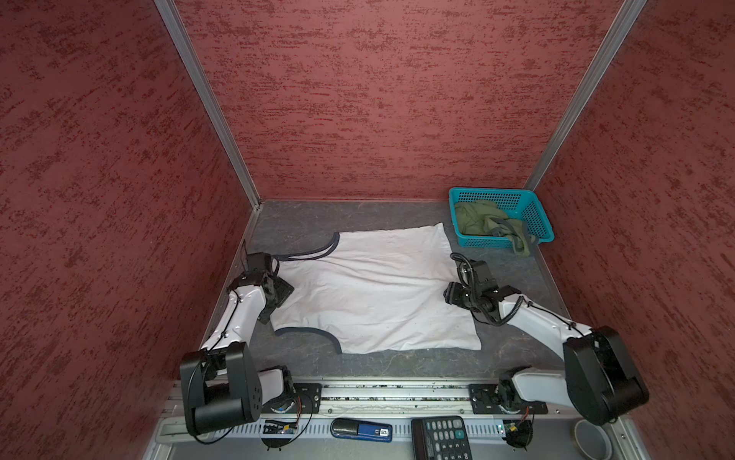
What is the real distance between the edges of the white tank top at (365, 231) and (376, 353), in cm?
46.6
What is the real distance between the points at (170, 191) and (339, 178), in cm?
59.5
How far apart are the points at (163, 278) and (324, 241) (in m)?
0.520
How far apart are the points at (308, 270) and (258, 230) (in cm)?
31.3
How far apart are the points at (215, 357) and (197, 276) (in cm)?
53.1
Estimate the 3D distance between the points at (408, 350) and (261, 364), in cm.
43.5
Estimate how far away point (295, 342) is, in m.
0.855
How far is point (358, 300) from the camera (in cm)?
93.9
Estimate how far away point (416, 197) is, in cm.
126.4
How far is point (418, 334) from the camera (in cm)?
87.2
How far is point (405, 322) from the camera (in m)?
0.885
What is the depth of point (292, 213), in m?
1.201
